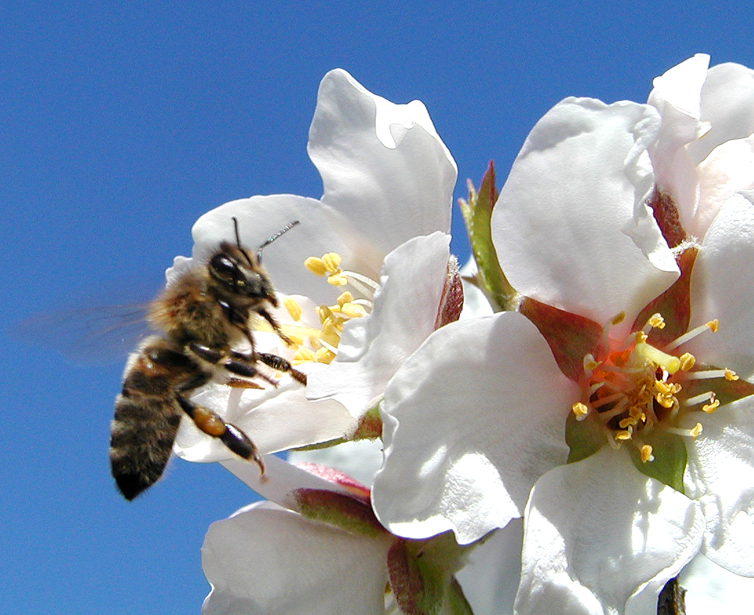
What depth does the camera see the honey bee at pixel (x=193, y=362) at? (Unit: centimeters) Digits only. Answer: 7.0
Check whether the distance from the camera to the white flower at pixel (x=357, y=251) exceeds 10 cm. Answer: no
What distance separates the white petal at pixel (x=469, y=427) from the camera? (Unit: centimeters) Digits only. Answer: 6.0
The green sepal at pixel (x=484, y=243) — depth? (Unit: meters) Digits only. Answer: 0.066
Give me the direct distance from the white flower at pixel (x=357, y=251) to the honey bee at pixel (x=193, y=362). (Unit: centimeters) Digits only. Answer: 1.1
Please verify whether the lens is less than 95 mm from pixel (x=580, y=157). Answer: yes
